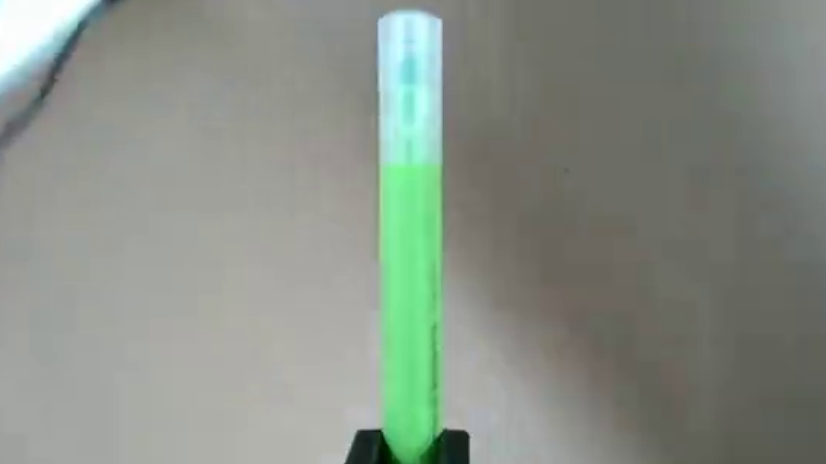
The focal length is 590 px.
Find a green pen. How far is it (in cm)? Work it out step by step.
Pixel: (409, 34)
Edge pixels: (380, 271), (441, 271)
Apparent size = 441 - 380 = 61 px
True size ≈ 1.5 cm
Distance from the camera = focal length * true size / apparent size = 590 * 1.5 / 61 = 14.5 cm
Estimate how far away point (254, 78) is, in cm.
40.0
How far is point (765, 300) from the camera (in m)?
0.379
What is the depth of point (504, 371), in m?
0.398
